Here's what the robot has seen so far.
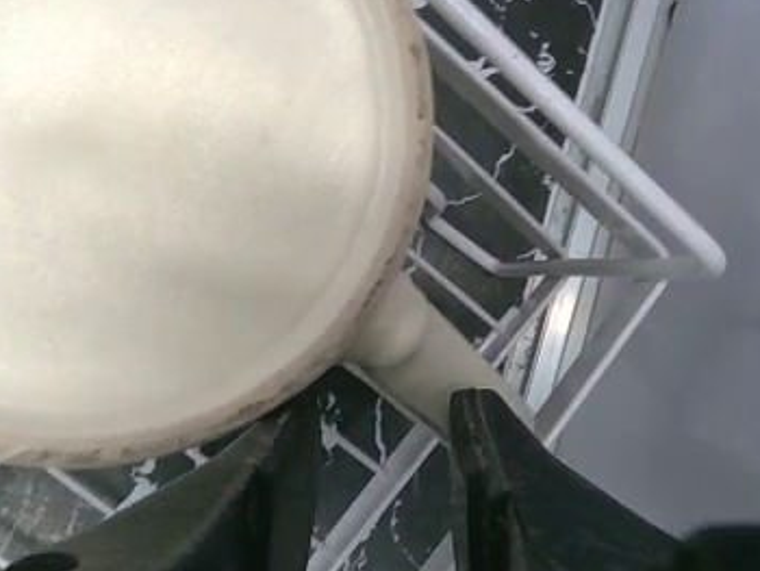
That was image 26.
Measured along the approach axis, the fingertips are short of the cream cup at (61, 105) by 1.5 cm.
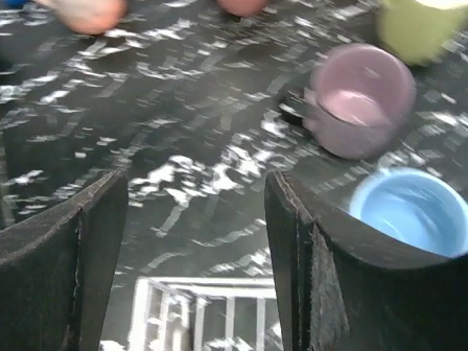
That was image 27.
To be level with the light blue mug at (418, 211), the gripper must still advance 10.2 cm.
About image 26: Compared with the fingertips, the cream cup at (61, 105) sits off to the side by 4.3 cm left.
